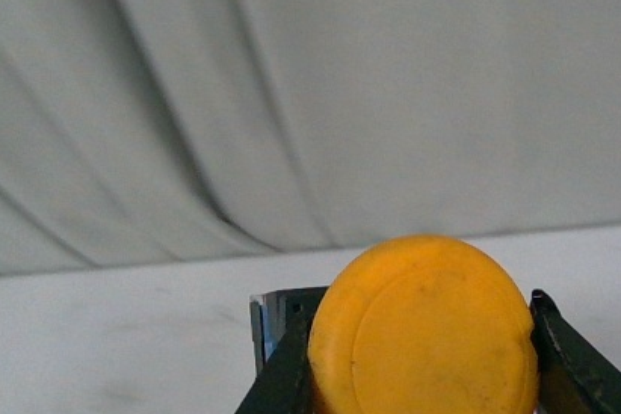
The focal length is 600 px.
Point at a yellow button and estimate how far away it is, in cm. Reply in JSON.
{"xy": [420, 351], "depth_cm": 8.6}
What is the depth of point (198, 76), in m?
0.341
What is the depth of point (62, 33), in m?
0.323
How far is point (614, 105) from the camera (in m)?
0.319
